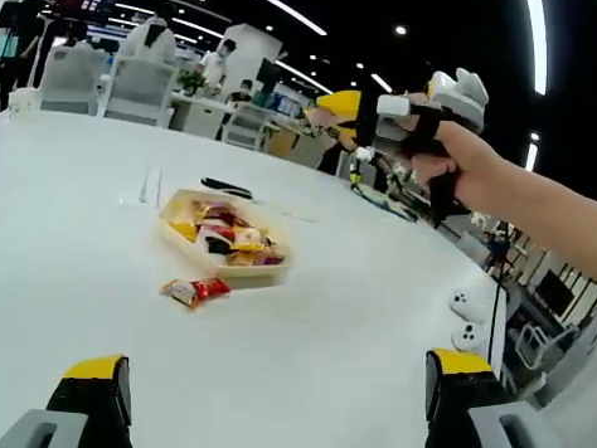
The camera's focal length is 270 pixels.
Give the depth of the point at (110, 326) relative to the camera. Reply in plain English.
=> The point at (110, 326) sits about 7.0 inches away.
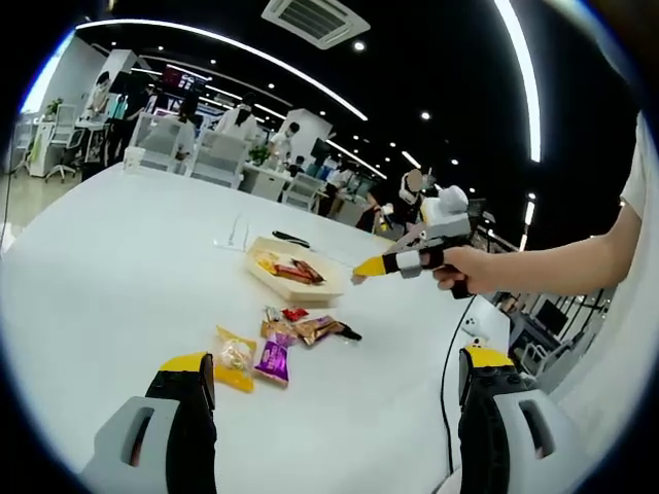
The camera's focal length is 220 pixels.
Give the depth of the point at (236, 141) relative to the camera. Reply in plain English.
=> The point at (236, 141) sits about 58.0 inches away.
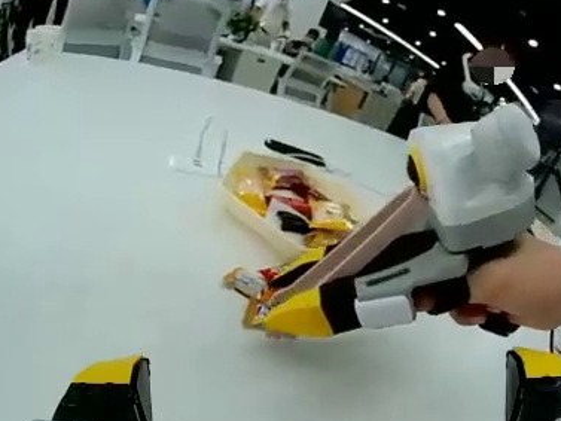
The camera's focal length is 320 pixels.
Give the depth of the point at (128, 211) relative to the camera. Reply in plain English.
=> The point at (128, 211) sits about 11.3 inches away.
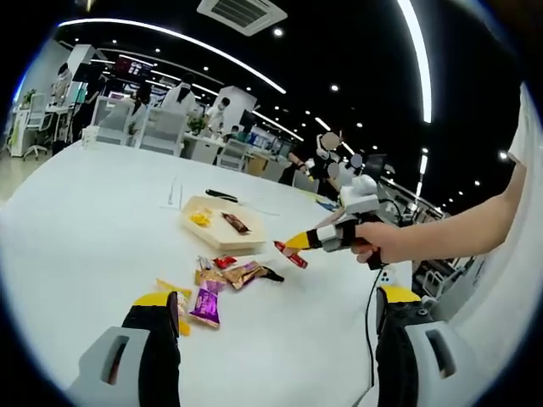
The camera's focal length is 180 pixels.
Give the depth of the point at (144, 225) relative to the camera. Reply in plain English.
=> The point at (144, 225) sits about 11.2 inches away.
